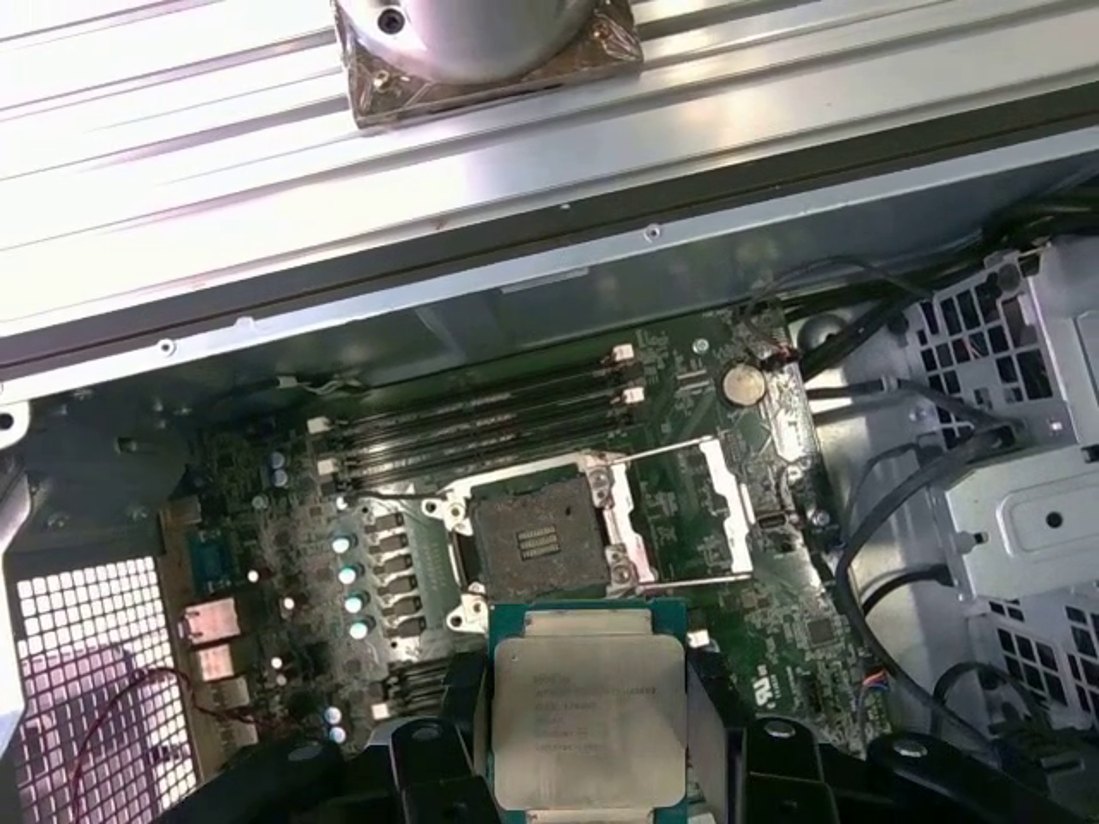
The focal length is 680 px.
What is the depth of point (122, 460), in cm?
24.8
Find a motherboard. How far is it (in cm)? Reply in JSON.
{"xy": [639, 462], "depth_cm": 33.0}
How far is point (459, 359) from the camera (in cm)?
32.4
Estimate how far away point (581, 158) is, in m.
0.365
